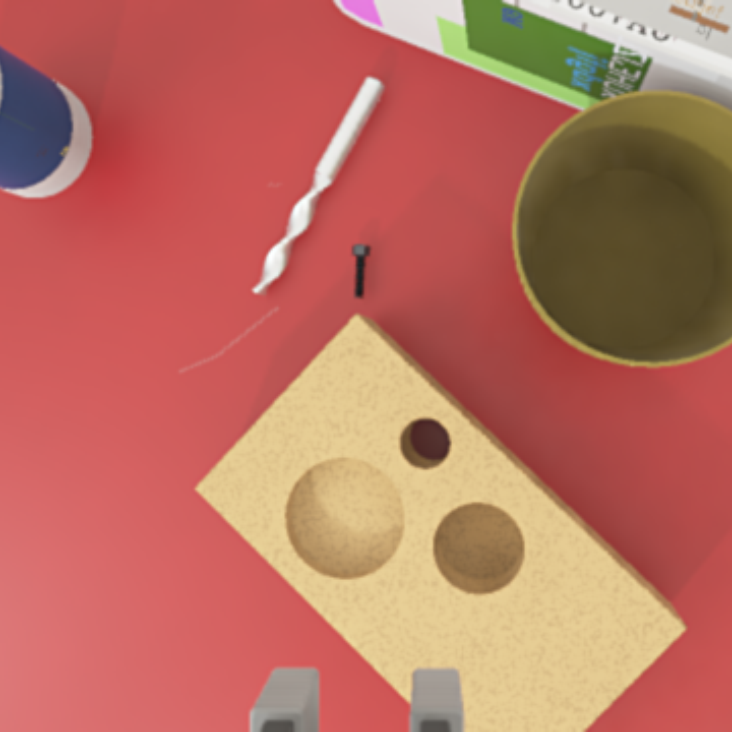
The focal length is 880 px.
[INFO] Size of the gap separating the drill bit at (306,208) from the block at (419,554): 3.5 cm
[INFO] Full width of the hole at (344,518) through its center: 4.1 cm
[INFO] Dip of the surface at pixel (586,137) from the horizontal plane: 86 deg
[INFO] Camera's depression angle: 80 deg
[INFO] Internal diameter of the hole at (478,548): 3.1 cm
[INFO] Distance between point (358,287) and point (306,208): 3.6 cm
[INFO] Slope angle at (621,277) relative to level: 0 deg
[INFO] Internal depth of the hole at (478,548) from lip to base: 2.1 cm
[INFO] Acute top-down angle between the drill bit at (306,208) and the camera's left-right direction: 60 deg
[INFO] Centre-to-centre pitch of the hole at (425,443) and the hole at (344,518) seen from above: 3.8 cm
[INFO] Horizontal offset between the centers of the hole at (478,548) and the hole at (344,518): 4.6 cm
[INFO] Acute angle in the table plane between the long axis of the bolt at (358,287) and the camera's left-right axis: 87 deg
